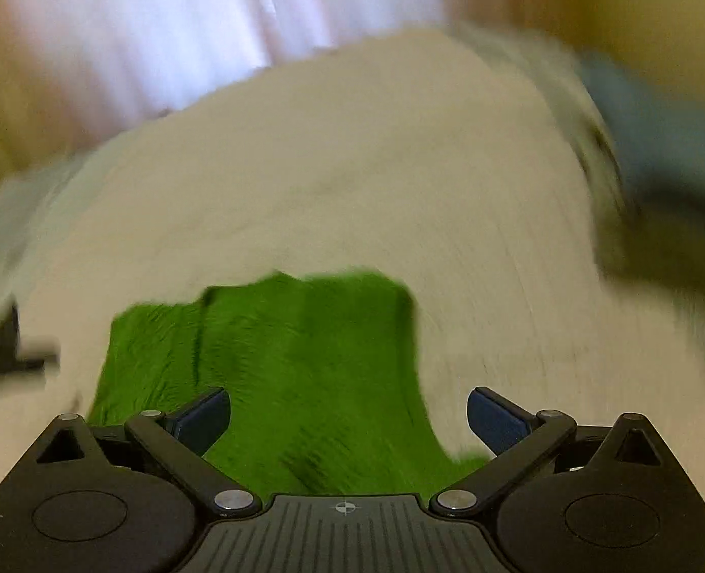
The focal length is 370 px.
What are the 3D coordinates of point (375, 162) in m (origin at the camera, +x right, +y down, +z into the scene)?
(0.025, -0.135, 0.395)

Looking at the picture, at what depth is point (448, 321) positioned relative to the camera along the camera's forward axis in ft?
0.808

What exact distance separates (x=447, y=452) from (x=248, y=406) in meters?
0.130

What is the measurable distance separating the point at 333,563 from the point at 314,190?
385 millimetres

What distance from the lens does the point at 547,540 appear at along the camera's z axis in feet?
0.139

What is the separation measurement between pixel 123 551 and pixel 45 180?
127.1 centimetres

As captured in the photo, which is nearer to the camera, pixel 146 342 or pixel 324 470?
pixel 324 470

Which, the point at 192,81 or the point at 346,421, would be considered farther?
the point at 192,81

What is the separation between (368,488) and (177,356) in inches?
7.34

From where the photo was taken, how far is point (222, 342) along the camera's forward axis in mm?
278

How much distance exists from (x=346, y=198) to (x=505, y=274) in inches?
7.02

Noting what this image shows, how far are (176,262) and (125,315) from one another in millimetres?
83

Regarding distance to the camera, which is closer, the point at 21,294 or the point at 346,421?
the point at 346,421

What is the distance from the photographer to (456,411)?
0.204m

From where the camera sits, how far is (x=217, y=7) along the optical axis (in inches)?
45.93

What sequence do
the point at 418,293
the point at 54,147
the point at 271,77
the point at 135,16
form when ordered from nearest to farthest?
the point at 418,293 < the point at 271,77 < the point at 135,16 < the point at 54,147

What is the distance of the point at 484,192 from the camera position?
315 millimetres

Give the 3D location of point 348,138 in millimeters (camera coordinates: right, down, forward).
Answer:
(-5, -187, 454)

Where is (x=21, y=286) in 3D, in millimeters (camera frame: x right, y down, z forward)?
(-624, -6, 507)

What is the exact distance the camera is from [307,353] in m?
0.249

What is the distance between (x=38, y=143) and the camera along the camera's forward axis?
4.432 feet

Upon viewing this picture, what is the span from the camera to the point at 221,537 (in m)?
0.045

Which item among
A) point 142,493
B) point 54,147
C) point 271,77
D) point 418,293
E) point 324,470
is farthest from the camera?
point 54,147
